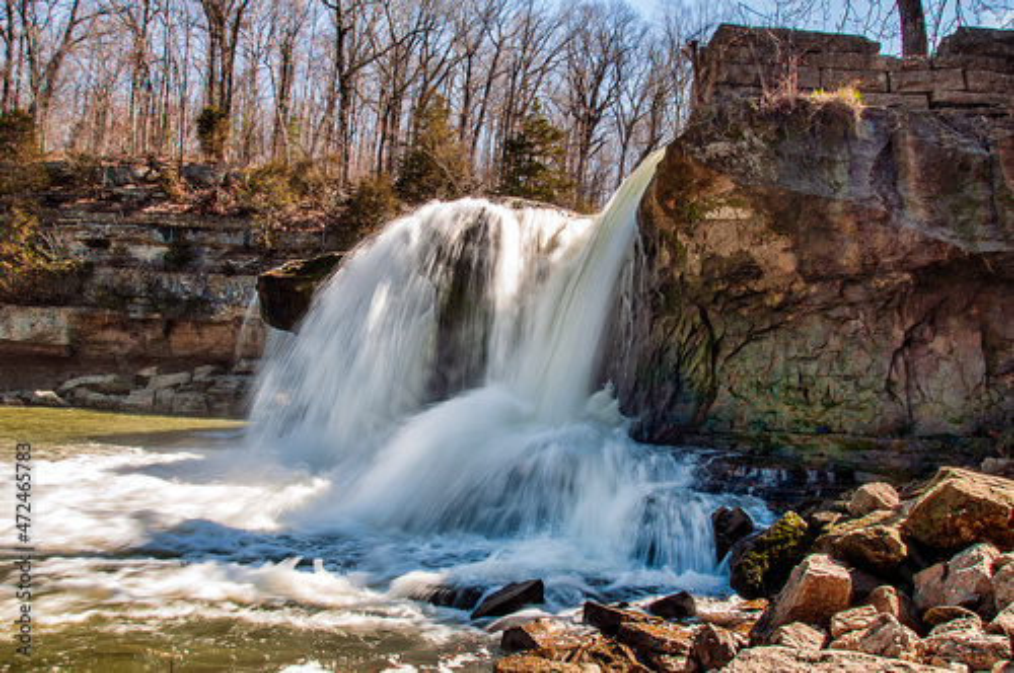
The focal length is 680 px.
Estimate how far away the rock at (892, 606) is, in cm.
322.7
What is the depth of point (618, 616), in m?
3.670
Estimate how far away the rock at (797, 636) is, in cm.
302.7
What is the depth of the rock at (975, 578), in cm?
317.0
